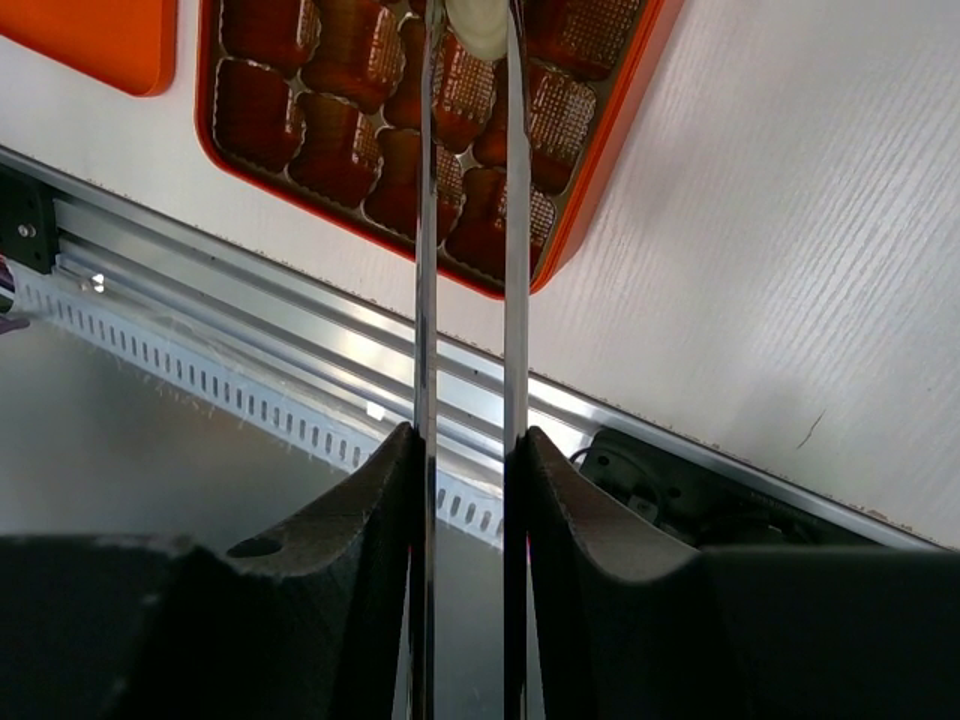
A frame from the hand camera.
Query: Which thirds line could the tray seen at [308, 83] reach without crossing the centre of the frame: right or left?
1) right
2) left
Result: 2
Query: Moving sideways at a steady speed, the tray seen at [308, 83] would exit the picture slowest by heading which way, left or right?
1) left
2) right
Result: 2
